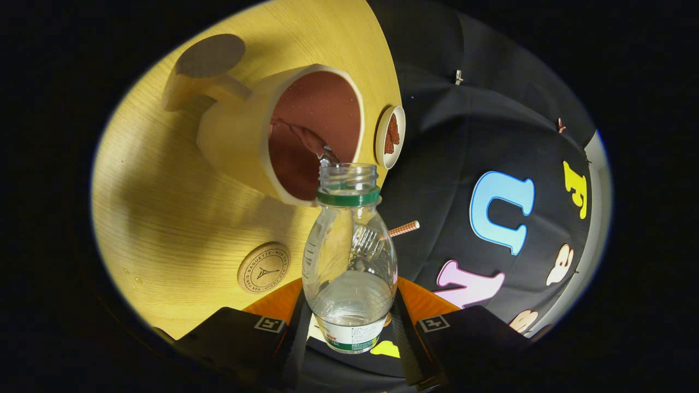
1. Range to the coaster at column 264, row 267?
~0.207 meters
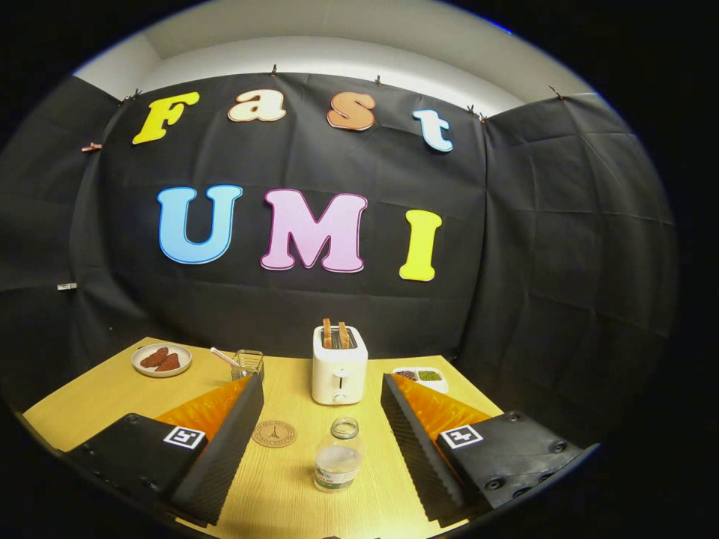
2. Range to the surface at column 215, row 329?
~0.720 meters
